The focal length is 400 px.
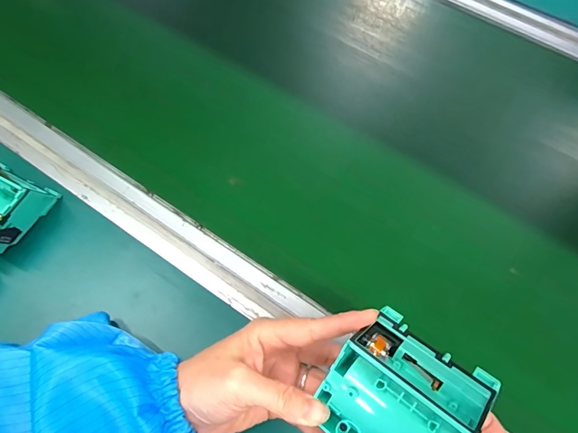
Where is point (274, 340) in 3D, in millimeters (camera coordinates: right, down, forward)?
(-9, 77, 240)

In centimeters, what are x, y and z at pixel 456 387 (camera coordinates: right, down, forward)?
(8.8, 9.0, 20.8)

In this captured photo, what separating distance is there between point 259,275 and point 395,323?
127 millimetres

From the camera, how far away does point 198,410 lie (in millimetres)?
219

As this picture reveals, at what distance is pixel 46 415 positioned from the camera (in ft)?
0.653

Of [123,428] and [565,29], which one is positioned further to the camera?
[565,29]

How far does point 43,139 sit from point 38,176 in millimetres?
45

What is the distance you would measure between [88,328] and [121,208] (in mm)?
118

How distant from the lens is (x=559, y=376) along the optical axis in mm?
682

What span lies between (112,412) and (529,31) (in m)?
0.578

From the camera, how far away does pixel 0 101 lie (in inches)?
15.32

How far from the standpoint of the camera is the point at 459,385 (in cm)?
20.8

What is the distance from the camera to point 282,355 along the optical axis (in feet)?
0.839

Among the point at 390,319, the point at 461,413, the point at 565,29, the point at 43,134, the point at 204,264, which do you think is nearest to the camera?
the point at 461,413

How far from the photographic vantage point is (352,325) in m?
0.224

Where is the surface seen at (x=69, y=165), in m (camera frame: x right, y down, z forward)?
(-0.203, -0.047, 0.360)

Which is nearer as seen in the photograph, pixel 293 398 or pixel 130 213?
pixel 293 398

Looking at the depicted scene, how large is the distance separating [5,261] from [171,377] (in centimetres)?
19.9

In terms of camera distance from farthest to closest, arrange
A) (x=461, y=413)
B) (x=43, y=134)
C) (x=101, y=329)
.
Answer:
(x=43, y=134), (x=101, y=329), (x=461, y=413)

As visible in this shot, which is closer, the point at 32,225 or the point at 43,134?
the point at 32,225

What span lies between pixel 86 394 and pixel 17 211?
6.73 inches

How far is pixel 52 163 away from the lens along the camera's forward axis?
1.177 feet

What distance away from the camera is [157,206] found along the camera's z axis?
350 millimetres
